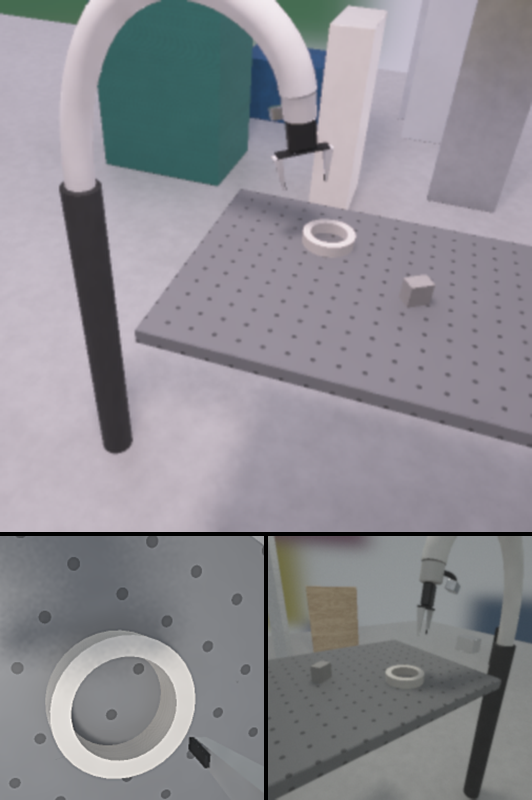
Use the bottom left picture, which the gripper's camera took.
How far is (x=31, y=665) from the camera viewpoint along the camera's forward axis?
0.743 ft

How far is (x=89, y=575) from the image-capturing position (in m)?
0.227

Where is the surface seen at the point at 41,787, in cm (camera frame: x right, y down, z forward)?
(-6.9, 9.3, 25.2)

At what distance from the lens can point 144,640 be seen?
0.228 metres

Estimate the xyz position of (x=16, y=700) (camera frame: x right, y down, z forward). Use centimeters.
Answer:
(-8.2, 2.3, 22.8)

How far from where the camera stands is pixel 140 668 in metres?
0.259

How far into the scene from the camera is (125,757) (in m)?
0.248

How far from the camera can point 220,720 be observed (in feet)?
0.973

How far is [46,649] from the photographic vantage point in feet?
0.748

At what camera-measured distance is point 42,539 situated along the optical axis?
0.690ft

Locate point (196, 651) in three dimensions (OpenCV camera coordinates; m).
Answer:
(0.047, -0.013, 0.272)

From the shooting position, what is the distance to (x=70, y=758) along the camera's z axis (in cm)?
22.8
